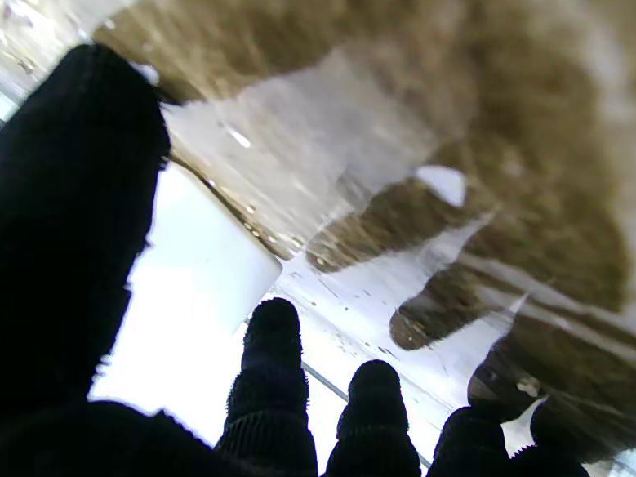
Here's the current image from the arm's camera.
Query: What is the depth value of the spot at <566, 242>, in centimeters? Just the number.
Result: 4.0
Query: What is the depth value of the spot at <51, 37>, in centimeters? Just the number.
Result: 10.2
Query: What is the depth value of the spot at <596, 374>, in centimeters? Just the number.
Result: 6.0
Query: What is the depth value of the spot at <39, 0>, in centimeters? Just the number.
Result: 8.5
